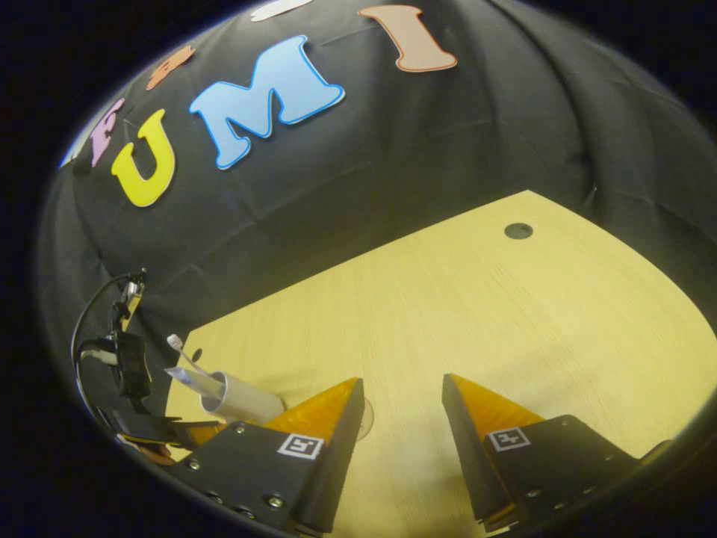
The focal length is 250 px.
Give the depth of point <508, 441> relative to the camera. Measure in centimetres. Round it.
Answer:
5 centimetres
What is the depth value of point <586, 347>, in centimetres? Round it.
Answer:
16 centimetres
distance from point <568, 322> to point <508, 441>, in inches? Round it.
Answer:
9 inches
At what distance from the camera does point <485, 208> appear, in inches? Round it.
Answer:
20 inches
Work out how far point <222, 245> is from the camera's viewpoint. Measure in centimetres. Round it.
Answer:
61 centimetres
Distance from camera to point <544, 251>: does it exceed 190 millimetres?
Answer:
yes
